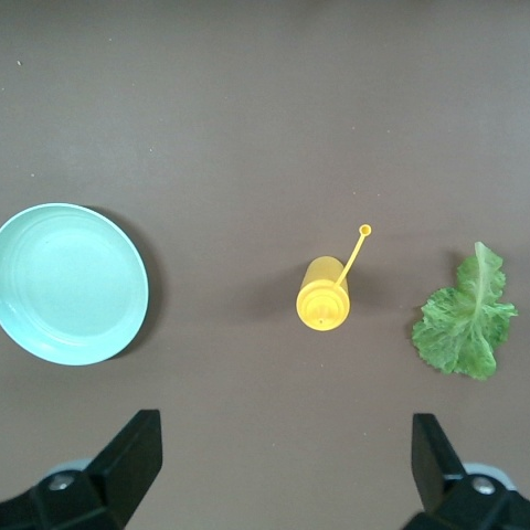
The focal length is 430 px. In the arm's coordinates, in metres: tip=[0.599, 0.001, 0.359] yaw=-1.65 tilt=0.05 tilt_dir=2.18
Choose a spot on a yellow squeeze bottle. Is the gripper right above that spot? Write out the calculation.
Yellow squeeze bottle: pixel (321, 300)
Where the gripper would land: (312, 299)
Gap right in the picture ≈ 0.007 m
Gap up in the picture ≈ 0.000 m
Picture right, in the arm's axes = (cos(yaw), sin(yaw)) = (cos(-1.65), sin(-1.65)) = (-0.079, -0.997)
Picture up, in the arm's axes = (-sin(yaw), cos(yaw)) = (0.997, -0.079)
Move = gap right × picture right + gap up × picture up = 0.007 × (-0.079, -0.997) + 0.000 × (0.997, -0.079) = (-0.001, -0.007) m
New position = tip + move = (0.599, 0.001) + (-0.001, -0.007) = (0.598, -0.006) m
Length of the move = √((-0.001)² + (-0.007)²) = 0.007 m
Lined up (within 0.02 m)? 0.007 < 0.02, so yes
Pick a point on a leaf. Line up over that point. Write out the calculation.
Leaf: pixel (464, 325)
Where the gripper would land: (312, 299)
Gap right in the picture ≈ 0.173 m
Gap up in the picture ≈ -0.064 m
Picture right, in the arm's axes = (cos(yaw), sin(yaw)) = (cos(-1.65), sin(-1.65)) = (-0.079, -0.997)
Picture up, in the arm's axes = (-sin(yaw), cos(yaw)) = (0.997, -0.079)
Move = gap right × picture right + gap up × picture up = 0.173 × (-0.079, -0.997) + (-0.064) × (0.997, -0.079) = (-0.077, -0.167) m
New position = tip + move = (0.599, 0.001) + (-0.077, -0.167) = (0.522, -0.166) m
Length of the move = √((-0.077)² + (-0.167)²) = 0.184 m
Lined up before the move (within 0.02 m)? 0.184 ≥ 0.02, so no
